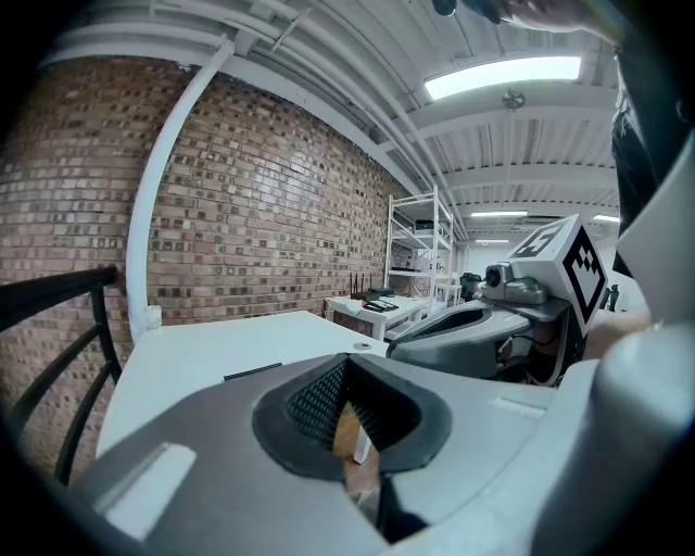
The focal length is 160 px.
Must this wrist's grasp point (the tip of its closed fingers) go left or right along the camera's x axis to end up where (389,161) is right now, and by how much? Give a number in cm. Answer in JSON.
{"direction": "right", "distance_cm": 58.4}

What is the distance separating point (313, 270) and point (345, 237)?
486 mm

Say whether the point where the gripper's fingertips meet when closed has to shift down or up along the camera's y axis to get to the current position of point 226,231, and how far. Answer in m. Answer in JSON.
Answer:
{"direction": "up", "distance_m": 0.315}

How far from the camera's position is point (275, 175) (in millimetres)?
958

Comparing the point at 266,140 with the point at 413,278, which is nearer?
the point at 266,140

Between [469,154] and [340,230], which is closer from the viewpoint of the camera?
[340,230]

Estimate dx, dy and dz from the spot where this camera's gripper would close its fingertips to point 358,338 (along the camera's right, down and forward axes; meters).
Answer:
(0.037, 0.201, 0.548)

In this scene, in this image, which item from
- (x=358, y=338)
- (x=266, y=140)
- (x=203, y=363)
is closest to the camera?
(x=203, y=363)

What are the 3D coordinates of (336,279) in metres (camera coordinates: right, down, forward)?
(-0.111, 0.021, 1.504)

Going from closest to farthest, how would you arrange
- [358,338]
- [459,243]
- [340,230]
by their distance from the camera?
[358,338]
[340,230]
[459,243]

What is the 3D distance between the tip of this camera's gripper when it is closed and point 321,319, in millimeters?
781

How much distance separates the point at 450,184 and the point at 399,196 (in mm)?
1680

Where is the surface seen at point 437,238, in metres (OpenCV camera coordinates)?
(0.999, -0.439, 1.691)

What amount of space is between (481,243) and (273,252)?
651.9cm

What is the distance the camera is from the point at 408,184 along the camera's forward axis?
2.609 m

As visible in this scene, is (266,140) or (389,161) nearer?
(266,140)

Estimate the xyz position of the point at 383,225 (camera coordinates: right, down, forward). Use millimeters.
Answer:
(465, -679, 2059)

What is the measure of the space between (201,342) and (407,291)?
9.497 ft

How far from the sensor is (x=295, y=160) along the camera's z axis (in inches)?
41.24

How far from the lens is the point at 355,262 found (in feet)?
5.545

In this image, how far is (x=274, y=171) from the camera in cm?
94.6

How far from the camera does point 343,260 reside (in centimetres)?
155.5

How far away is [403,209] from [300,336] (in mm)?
2207

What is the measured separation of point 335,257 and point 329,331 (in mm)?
873

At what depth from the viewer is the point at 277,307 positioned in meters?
1.097

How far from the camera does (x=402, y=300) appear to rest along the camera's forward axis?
158.6 centimetres

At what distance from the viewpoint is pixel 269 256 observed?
102.2 cm
